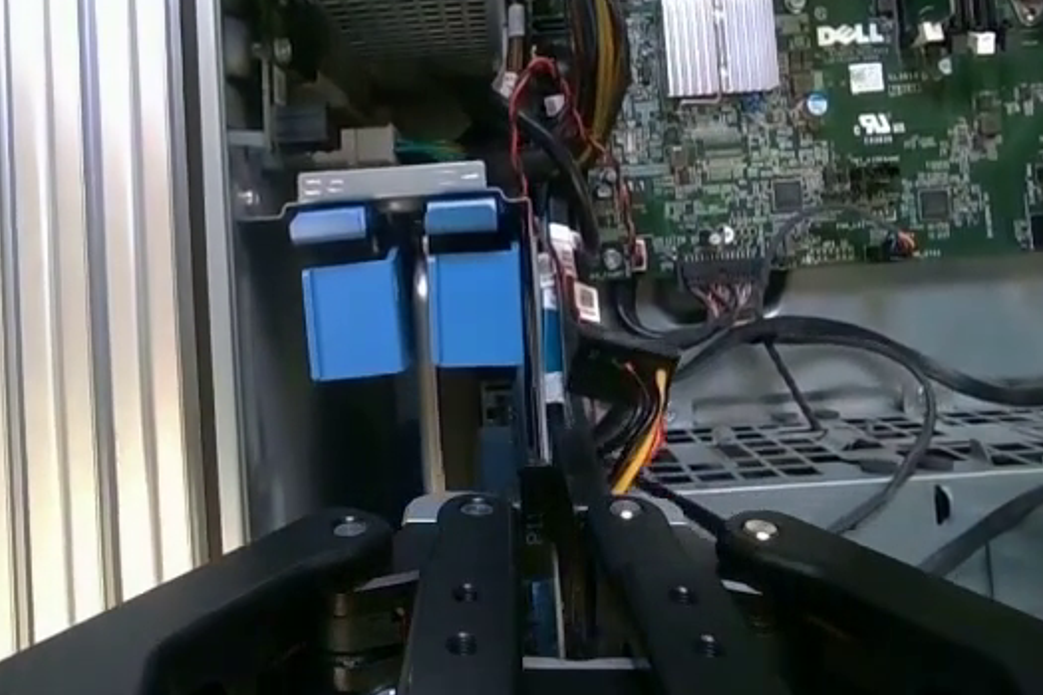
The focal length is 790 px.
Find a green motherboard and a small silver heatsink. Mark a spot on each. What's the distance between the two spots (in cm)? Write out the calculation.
Green motherboard: at (974, 149), depth ~ 31.4 cm
Small silver heatsink: at (718, 24), depth ~ 31.2 cm
Gap in the image plane ~ 11.6 cm
Depth gap = 31.4 - 31.2 = 0.2 cm
Straight-line distance = sqrt(gap in the image plane**2 + depth gap**2) = sqrt(11.6**2 + 0.2**2) = 11.6 cm
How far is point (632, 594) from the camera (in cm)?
9.0
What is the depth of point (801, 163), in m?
0.316
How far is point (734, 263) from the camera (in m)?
0.312
